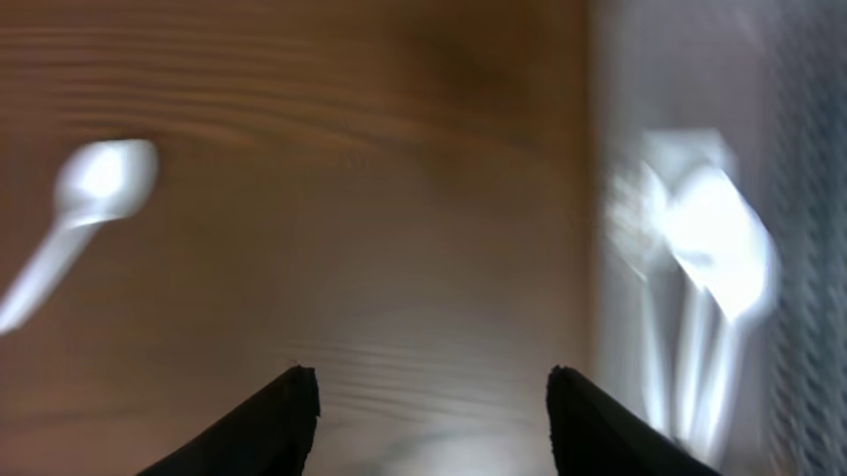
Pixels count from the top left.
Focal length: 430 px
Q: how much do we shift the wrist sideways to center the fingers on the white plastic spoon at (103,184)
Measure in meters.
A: left by 0.210 m
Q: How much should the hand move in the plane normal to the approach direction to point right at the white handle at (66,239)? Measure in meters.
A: left by 0.244 m and down by 0.055 m
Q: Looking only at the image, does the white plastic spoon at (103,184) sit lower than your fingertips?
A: no
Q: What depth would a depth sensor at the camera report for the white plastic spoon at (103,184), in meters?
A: 0.277 m
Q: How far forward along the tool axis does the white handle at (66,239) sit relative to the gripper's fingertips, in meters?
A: 0.187 m
